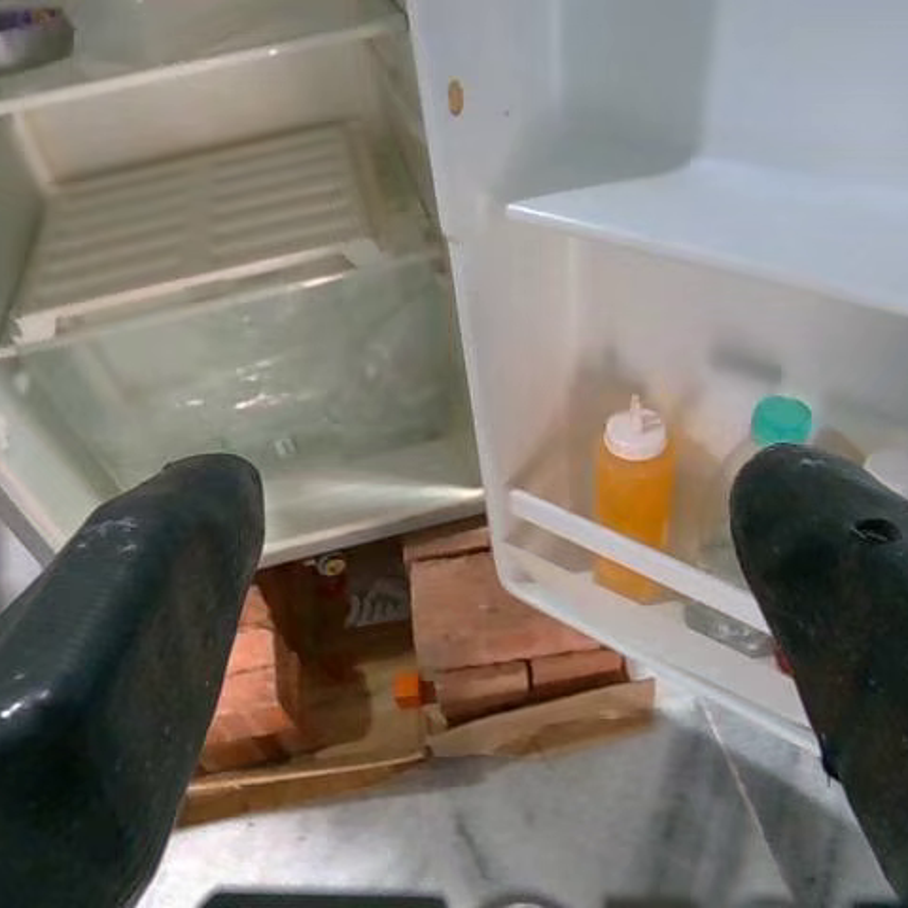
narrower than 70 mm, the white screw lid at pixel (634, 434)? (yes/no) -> Yes
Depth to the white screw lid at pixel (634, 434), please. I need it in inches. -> It's roughly 19.3 in from the lens.
